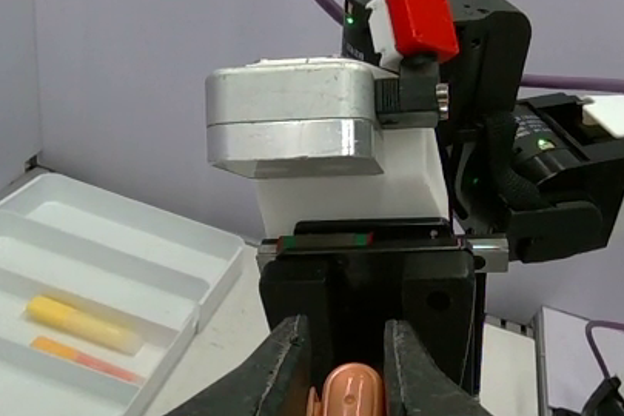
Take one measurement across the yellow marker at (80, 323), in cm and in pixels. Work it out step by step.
Physical size ~ 11.7 cm
Opposite edges: (29, 304), (140, 346)
Size in the image = sqrt((140 - 29)**2 + (346 - 304)**2) = 119 px
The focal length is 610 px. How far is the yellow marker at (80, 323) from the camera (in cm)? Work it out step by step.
Depth = focal length * physical size / size in the image = 610 * 11.7 / 119 = 60.0 cm
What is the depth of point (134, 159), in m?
0.836
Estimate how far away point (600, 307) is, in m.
0.850
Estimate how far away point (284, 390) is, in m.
0.104
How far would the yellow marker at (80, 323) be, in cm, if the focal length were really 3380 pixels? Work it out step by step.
Depth = focal length * physical size / size in the image = 3380 * 11.7 / 119 = 332.3 cm
